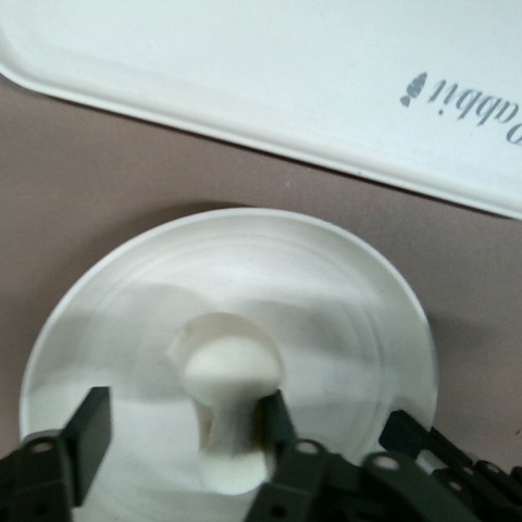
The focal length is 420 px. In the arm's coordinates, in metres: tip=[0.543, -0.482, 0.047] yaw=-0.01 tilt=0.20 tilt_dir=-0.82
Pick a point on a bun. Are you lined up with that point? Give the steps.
Bun: at (227, 380)
Spot straight below the gripper: (177, 371)
Offset right in the image: about 0.015 m
Offset up in the image: about 0.025 m, after correcting for the viewing angle (in raw pixels, the point is below the landing spot)
Image right, in the arm's axes = (cos(yaw), sin(yaw)) = (cos(-0.01), sin(-0.01)) = (1.000, -0.010)
Image up, in the arm's axes = (-sin(yaw), cos(yaw)) = (0.010, 1.000)
Move = offset right * image right + offset up * image up = 0.015 * (1.000, -0.010) + 0.025 * (0.010, 1.000) = (0.015, 0.025) m
Goal = tip + move = (0.543, -0.482) + (0.015, 0.025) = (0.558, -0.457) m
Length of the move = sqrt(0.015^2 + 0.025^2) = 0.029 m
Lined up (within 0.02 m)? 0.029 >= 0.02, so no
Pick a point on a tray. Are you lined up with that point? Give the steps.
Tray: at (295, 64)
Spot straight below the gripper: (177, 371)
Offset right in the image: about 0.058 m
Offset up in the image: about 0.141 m
Image right, in the arm's axes = (cos(yaw), sin(yaw)) = (cos(-0.01), sin(-0.01)) = (1.000, -0.010)
Image up, in the arm's axes = (-sin(yaw), cos(yaw)) = (0.010, 1.000)
Move = offset right * image right + offset up * image up = 0.058 * (1.000, -0.010) + 0.141 * (0.010, 1.000) = (0.059, 0.140) m
Goal = tip + move = (0.543, -0.482) + (0.059, 0.140) = (0.602, -0.342) m
Length of the move = sqrt(0.059^2 + 0.140^2) = 0.152 m
Lined up (within 0.02 m)? 0.152 >= 0.02, so no
